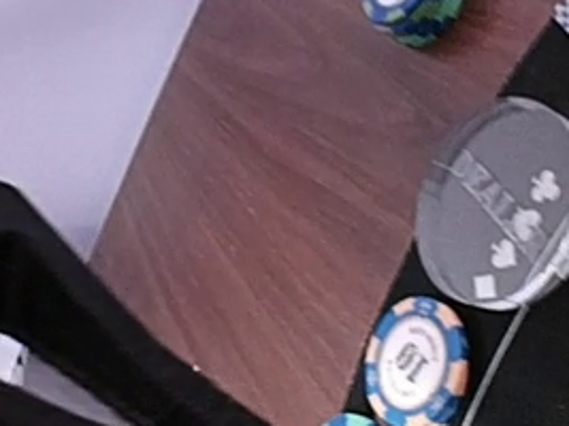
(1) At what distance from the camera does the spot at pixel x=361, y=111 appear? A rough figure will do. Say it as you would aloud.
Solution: eleven inches
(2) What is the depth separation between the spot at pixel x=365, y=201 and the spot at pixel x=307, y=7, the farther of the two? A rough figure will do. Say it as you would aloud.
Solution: three inches
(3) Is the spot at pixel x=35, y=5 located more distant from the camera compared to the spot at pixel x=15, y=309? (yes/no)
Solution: yes
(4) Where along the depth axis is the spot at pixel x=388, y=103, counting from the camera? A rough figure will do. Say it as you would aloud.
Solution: eleven inches
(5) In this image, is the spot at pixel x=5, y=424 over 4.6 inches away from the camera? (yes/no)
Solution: no
